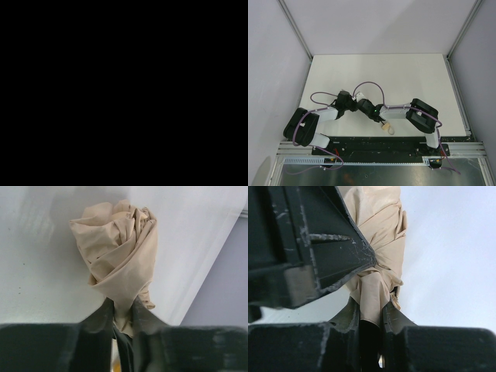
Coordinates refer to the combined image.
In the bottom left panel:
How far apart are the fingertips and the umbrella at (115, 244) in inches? 2.4 in
